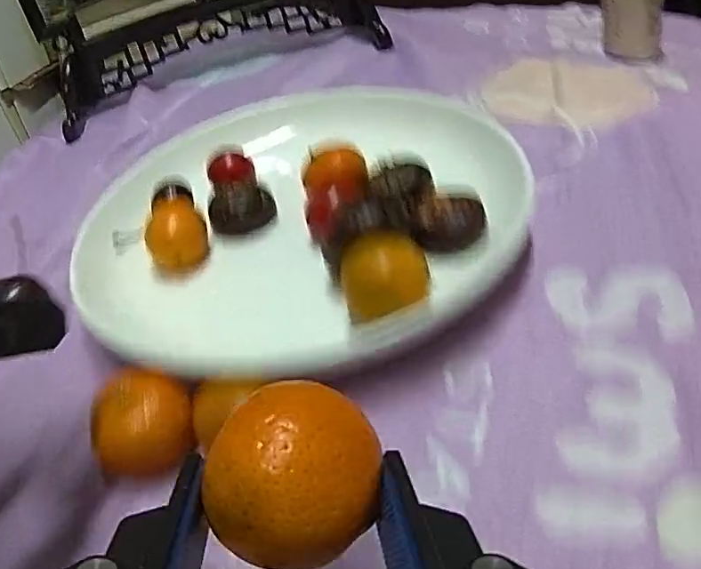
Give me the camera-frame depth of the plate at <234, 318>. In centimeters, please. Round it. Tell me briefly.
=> Looks like 26 centimetres.
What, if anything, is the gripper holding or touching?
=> An orange citrus fruit.
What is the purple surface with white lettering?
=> It is a purple cloth covering the table.
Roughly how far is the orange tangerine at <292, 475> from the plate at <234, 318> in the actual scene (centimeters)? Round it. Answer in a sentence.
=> That's roughly 17 centimetres.
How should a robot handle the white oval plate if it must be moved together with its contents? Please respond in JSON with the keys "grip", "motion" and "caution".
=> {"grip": "hold the rim securely, with support on opposite sides if possible", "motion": "keep it level and move slowly", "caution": "the loose items on it may roll off if it tilts"}
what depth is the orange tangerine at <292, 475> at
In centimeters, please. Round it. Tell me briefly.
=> 10 centimetres, roughly.
